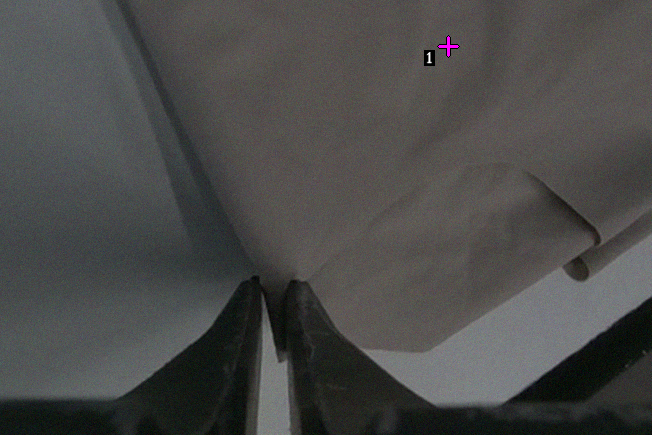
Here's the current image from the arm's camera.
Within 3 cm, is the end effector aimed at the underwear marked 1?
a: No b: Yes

a

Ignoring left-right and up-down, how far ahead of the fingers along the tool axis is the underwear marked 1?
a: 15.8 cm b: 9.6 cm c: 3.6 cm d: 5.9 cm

d

